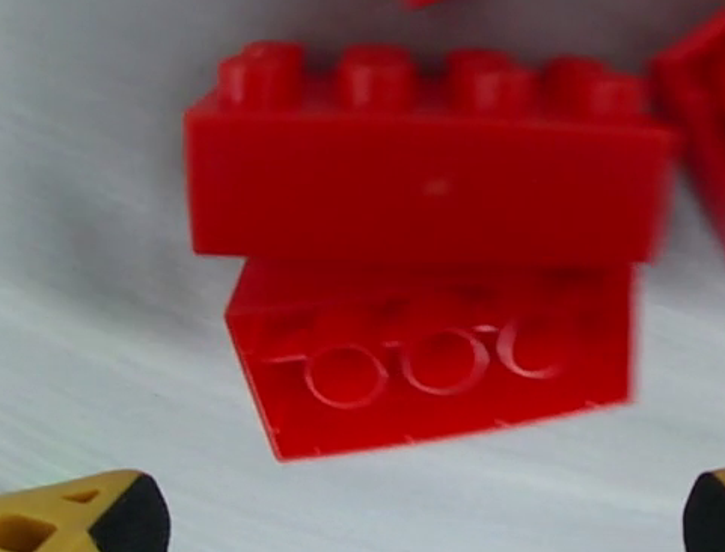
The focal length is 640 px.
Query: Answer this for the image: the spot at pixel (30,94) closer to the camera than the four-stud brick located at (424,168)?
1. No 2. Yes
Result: 1.
